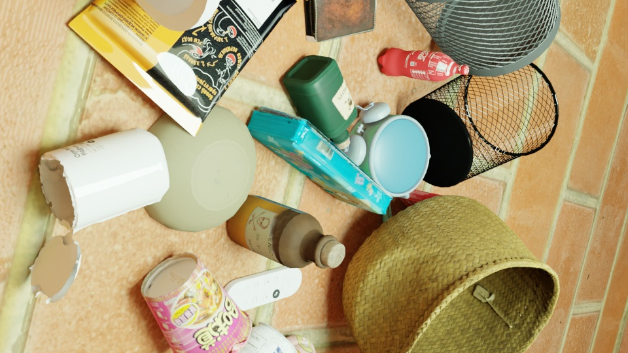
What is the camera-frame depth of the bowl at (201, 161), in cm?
67.3
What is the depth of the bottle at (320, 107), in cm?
78.9
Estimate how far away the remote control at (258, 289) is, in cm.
80.6
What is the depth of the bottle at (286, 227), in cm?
71.5
